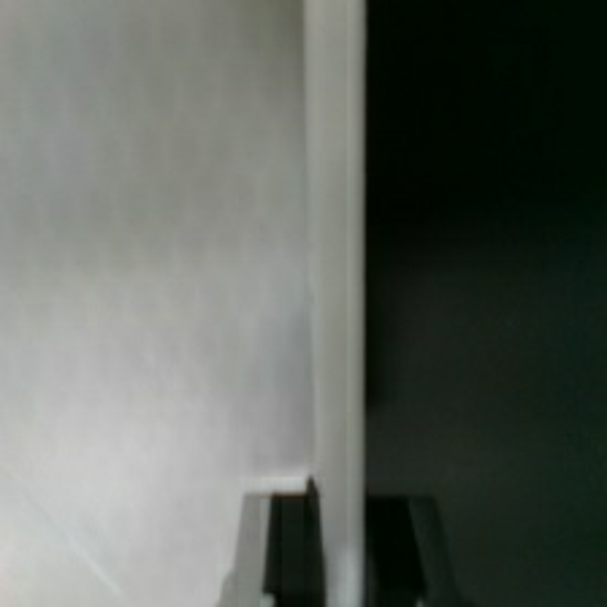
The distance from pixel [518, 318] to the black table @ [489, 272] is 0.012m.
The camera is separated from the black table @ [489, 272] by 0.111m.
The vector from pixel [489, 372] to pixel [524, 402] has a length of 0.012m.
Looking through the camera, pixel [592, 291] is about 0.113m away.
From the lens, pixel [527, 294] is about 0.112m away.
